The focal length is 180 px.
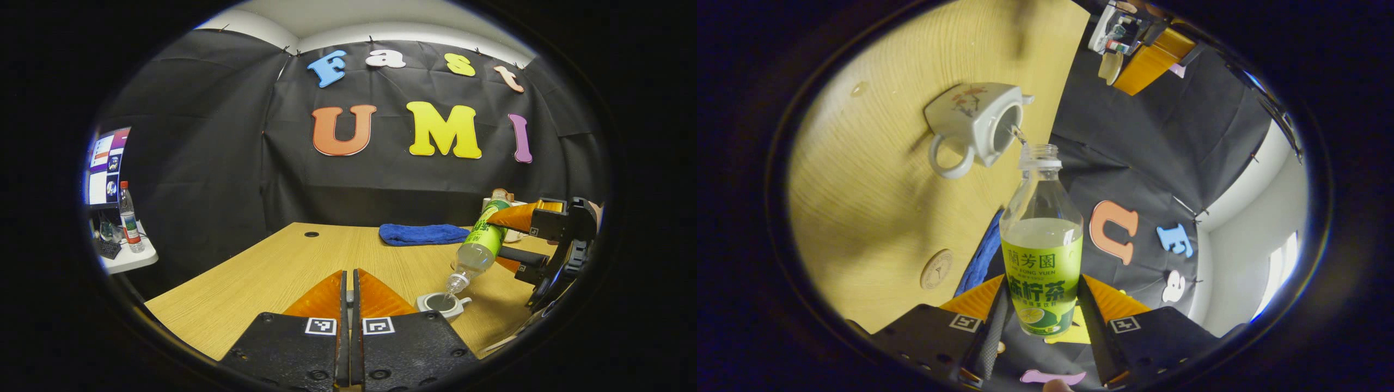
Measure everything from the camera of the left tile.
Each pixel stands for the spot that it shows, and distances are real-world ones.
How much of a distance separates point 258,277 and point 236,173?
59.0cm

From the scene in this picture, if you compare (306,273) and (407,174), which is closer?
(306,273)

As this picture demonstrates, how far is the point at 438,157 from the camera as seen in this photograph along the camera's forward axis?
2.066 feet

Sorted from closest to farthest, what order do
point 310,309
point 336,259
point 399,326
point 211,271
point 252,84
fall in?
1. point 399,326
2. point 310,309
3. point 211,271
4. point 336,259
5. point 252,84

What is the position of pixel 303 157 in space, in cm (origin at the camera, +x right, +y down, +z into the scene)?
(-21.0, -22.9, 75.9)

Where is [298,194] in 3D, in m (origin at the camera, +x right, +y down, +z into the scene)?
(-0.237, -0.035, 0.789)

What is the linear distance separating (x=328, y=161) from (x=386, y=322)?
733 millimetres

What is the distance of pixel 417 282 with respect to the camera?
299mm

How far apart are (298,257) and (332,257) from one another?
0.091 m

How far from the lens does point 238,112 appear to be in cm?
61.2

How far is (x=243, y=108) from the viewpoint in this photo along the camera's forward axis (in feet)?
2.059

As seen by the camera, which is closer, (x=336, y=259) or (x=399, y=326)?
(x=399, y=326)

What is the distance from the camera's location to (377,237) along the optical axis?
1.963ft

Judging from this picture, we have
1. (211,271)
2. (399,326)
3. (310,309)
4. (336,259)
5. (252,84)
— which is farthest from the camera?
(252,84)

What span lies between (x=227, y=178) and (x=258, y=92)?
0.555 meters

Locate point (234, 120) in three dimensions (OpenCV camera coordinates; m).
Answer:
(-0.535, -0.428, 0.606)

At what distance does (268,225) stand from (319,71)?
1.026m

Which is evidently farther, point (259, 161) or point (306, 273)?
point (259, 161)

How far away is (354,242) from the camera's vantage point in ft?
1.798

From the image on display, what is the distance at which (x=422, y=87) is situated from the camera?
0.606m

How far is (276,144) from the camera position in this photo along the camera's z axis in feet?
2.511

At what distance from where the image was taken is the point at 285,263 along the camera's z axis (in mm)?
379

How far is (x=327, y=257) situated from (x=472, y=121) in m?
0.856
